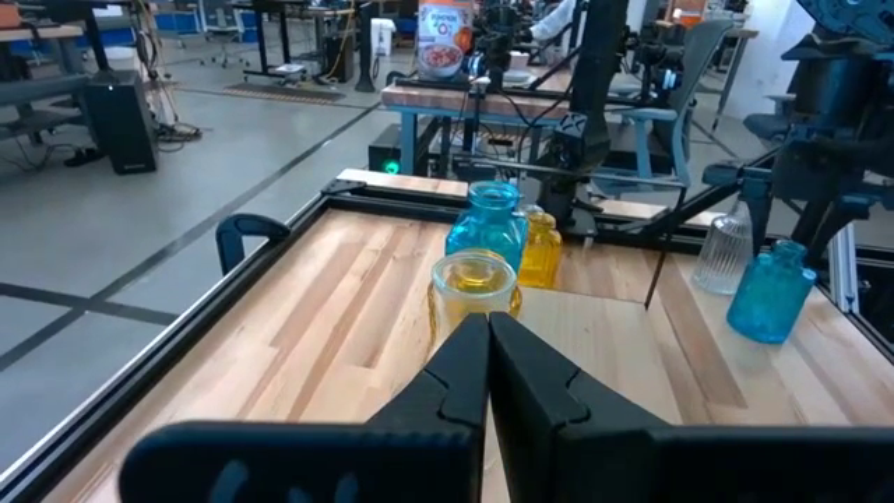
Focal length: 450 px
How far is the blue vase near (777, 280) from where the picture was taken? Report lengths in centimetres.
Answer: The blue vase near (777, 280) appears at a camera distance of 49 cm.
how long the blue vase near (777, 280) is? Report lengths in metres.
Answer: The longest visible dimension of the blue vase near (777, 280) is 0.11 m.
